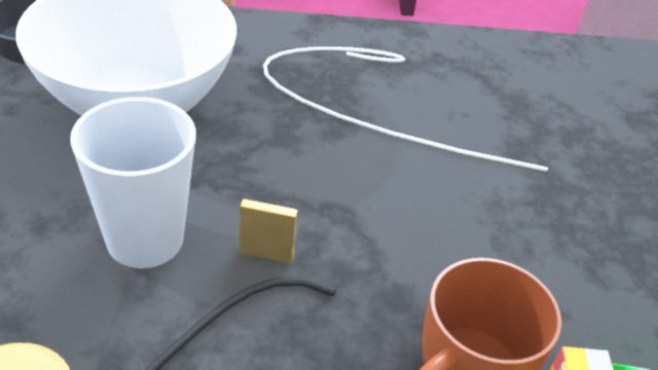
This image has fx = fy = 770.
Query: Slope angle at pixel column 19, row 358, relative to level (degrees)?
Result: around 0°
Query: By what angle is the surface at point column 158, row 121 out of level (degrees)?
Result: around 83°
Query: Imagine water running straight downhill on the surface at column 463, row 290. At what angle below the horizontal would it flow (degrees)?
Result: around 86°
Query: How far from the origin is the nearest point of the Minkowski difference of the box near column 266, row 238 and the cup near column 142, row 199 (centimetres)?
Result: around 4 cm
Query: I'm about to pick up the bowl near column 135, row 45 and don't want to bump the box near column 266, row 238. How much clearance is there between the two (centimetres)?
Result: around 11 cm
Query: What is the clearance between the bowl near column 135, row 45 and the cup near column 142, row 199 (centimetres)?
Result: around 5 cm
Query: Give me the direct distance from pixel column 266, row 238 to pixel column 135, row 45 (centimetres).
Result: around 27 cm
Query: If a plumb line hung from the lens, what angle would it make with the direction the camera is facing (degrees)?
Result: around 47°
